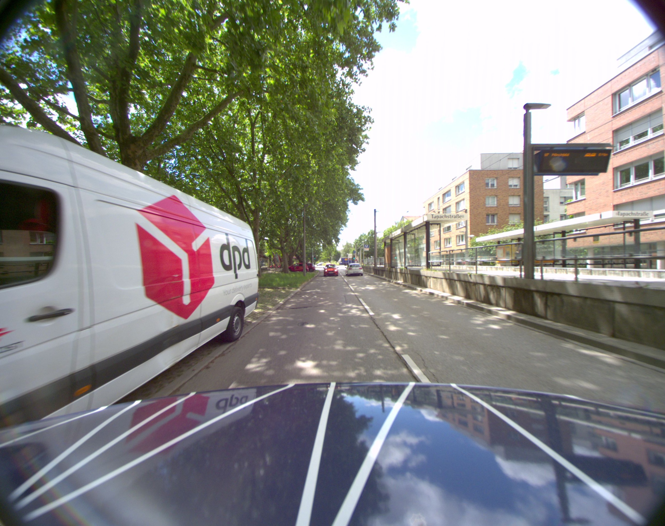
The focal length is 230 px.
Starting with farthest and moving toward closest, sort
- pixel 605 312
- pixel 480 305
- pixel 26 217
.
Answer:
1. pixel 480 305
2. pixel 605 312
3. pixel 26 217

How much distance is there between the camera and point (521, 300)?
5700 mm

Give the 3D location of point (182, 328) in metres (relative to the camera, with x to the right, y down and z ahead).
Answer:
(-1.97, 0.82, 3.04)

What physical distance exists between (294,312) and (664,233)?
23303 millimetres

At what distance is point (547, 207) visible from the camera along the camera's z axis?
3665 cm

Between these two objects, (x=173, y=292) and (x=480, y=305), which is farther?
(x=480, y=305)

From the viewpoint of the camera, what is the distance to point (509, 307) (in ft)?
19.9

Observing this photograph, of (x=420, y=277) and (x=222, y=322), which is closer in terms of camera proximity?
(x=222, y=322)

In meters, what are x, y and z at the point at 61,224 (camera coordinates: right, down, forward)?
(-2.03, -0.31, 1.74)

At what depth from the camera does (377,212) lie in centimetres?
2600

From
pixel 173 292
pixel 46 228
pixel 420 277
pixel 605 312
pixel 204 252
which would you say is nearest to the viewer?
pixel 46 228

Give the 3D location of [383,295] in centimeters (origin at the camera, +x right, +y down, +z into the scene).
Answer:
(243, 145, 1130)

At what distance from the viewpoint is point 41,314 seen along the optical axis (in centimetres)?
157

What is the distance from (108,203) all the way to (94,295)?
859 mm

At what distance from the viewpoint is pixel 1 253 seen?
166cm

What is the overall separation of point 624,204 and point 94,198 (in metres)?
27.4

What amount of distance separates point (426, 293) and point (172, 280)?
10152 mm

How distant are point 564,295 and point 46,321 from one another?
7.25 metres

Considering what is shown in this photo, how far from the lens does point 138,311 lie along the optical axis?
2.32 metres

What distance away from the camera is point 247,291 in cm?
529

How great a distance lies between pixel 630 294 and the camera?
13.7ft

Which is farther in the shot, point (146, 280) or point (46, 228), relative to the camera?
point (146, 280)

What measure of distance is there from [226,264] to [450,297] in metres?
8.26
